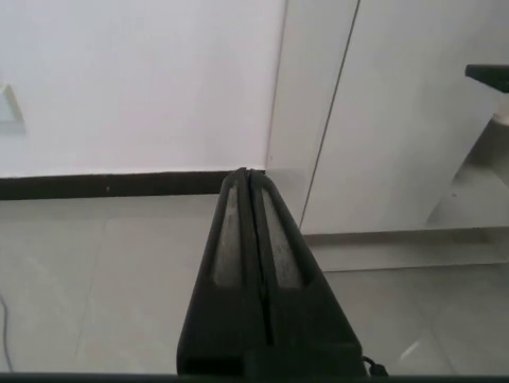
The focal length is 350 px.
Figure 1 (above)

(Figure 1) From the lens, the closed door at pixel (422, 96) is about 35.7 cm away.
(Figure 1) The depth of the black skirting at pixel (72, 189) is 57.5 cm.
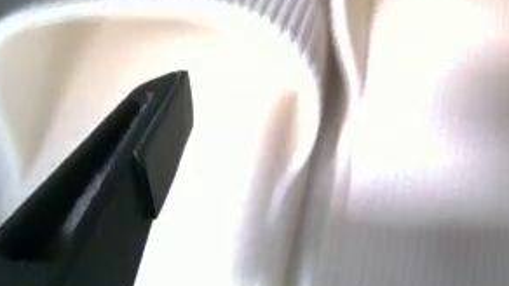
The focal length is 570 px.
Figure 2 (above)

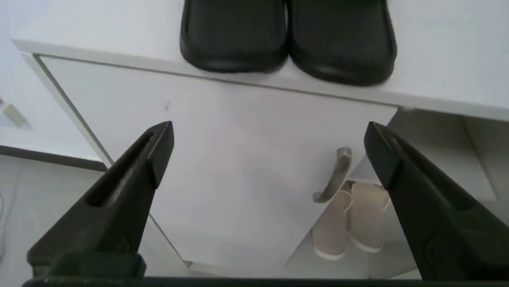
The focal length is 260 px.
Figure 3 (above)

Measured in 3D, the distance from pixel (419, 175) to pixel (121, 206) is 9.4 cm.
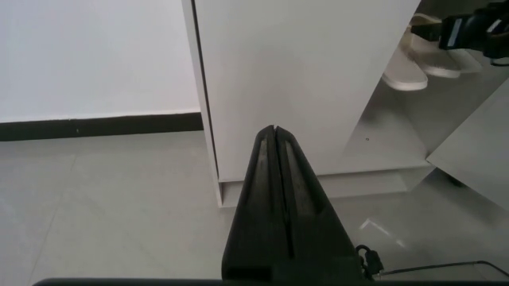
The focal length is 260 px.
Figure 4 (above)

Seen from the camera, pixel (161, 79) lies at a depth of 46.2 cm.
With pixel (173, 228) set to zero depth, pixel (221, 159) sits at -11.6 cm.
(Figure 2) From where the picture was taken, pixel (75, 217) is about 8.7 cm away.
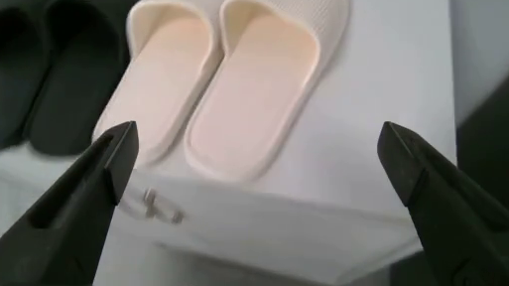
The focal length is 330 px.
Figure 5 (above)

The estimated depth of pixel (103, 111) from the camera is 32.4 cm.
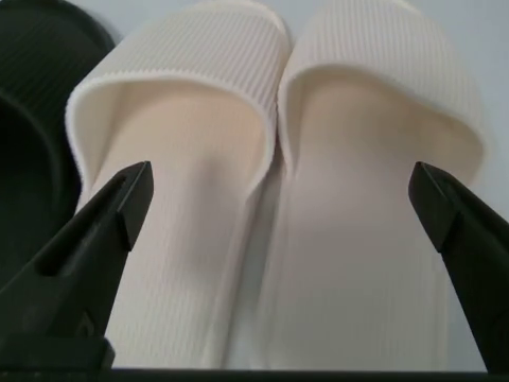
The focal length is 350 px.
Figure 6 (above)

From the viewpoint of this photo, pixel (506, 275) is 7.6 cm away.
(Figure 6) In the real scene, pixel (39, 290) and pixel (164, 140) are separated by 11.6 cm, point to point.
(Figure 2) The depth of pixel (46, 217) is 8.7 cm.
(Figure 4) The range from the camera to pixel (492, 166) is 34.7 cm.
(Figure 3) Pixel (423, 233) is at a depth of 8.2 cm.
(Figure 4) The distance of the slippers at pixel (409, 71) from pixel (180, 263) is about 42.0 cm.
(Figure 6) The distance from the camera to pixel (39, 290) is 6.9 cm.
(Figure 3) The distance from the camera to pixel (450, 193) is 7.9 cm.
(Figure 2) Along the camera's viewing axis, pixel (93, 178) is 9.4 cm out.
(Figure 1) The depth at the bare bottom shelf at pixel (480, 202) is 56.2 cm.
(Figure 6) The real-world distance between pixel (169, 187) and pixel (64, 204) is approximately 6.3 cm.
